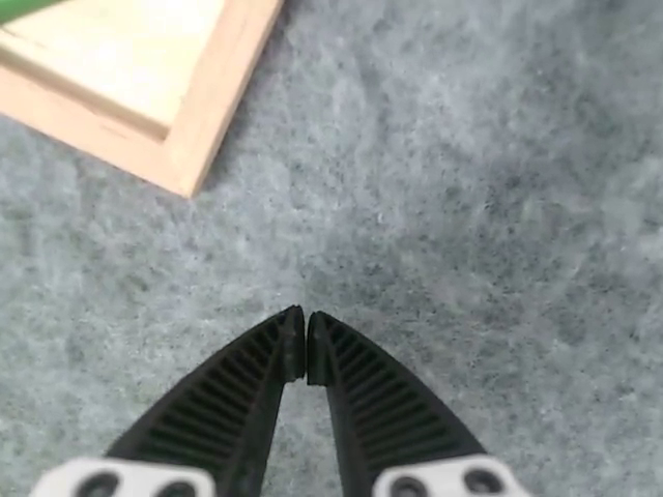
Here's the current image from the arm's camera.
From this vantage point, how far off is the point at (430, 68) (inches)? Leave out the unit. 4.9
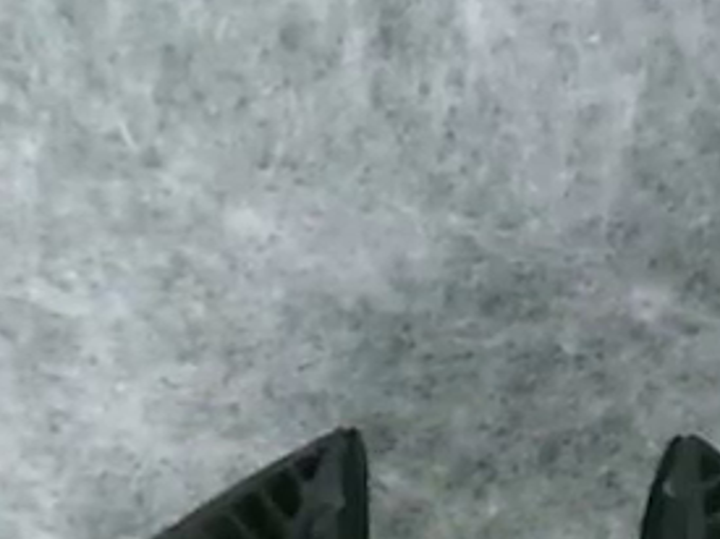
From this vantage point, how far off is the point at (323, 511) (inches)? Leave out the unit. 4.5
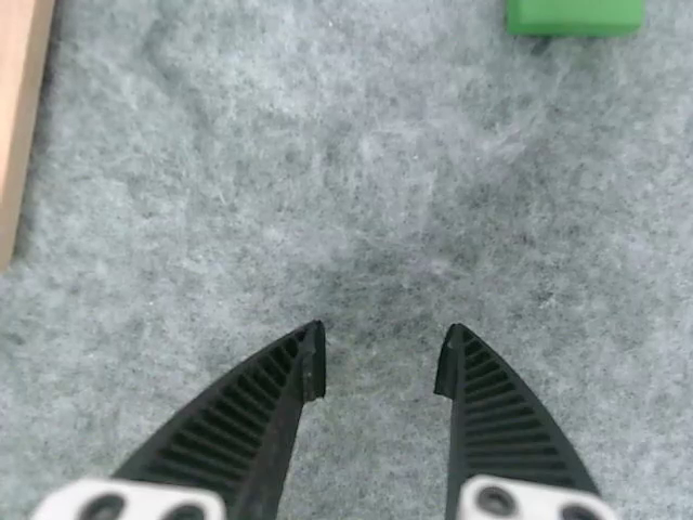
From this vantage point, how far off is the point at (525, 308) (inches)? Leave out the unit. 5.9
